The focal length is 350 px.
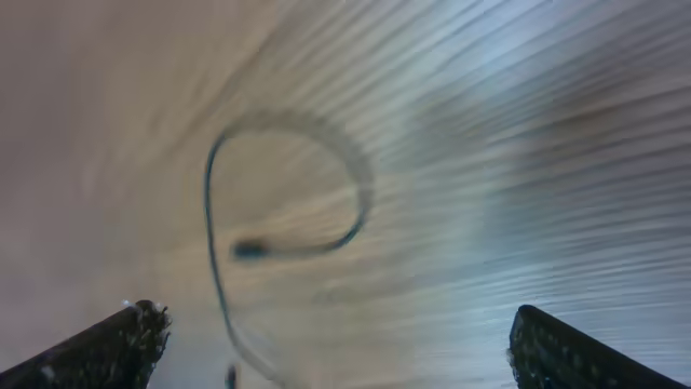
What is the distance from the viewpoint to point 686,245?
6.67 inches

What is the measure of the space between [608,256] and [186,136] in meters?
0.315

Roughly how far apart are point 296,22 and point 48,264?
58.9cm

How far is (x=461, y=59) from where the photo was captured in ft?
0.614

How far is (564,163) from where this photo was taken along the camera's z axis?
18.1cm

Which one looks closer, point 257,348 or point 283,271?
point 283,271

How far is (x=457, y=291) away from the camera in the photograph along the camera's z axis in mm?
235

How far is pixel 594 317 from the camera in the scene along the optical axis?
20.0 centimetres

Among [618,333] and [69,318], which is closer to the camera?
[618,333]

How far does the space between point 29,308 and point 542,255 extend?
0.868 m

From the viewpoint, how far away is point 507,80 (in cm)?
18.0

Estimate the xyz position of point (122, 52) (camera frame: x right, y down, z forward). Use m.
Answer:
(-0.194, -0.124, 0.307)

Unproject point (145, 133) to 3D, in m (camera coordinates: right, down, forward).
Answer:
(-0.187, -0.056, 0.330)

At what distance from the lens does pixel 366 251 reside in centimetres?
25.8

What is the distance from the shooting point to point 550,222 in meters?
0.194

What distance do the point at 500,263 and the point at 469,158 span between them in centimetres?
6.9

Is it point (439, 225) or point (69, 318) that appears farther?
point (69, 318)

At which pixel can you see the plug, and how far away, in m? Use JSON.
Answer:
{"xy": [249, 251], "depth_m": 0.317}
